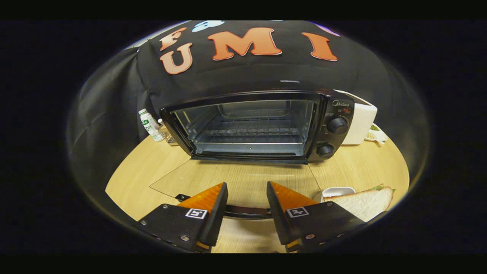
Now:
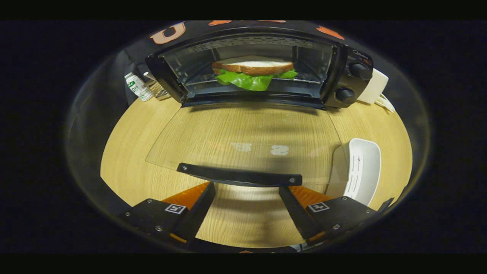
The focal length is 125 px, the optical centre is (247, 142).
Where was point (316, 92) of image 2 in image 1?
[300, 151]
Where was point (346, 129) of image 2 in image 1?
[327, 177]
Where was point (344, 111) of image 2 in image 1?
[328, 160]
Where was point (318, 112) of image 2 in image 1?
[302, 166]
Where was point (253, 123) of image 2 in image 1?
[248, 178]
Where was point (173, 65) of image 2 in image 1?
[183, 122]
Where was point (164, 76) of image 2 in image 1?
[179, 132]
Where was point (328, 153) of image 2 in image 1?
hidden
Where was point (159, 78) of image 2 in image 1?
[175, 133]
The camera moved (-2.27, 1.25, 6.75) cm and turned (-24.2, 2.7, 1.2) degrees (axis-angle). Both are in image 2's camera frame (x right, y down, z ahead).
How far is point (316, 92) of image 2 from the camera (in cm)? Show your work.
Match in image 1: (300, 151)
Lens distortion: too large to triangulate
Estimated depth ≈ 19.8 cm
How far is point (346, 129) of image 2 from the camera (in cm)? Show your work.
Match in image 1: (327, 177)
Lens distortion: too large to triangulate
Estimated depth ≈ 18.7 cm
